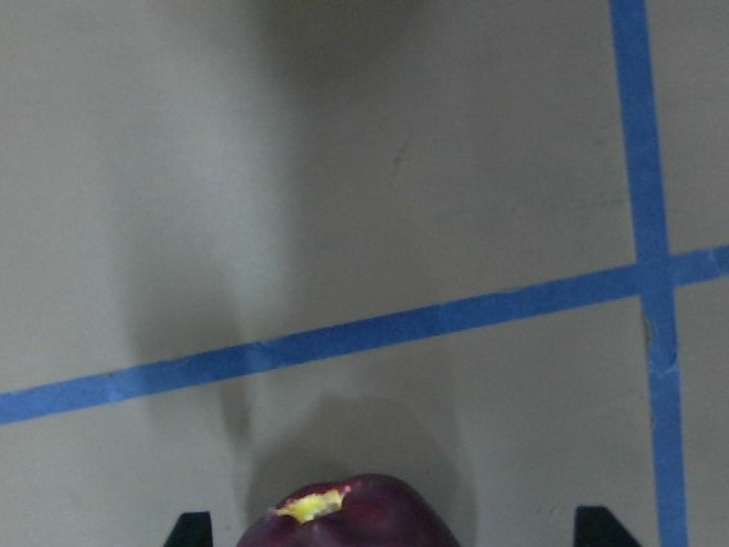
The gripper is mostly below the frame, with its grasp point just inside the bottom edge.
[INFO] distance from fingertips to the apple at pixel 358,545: 1.1 cm
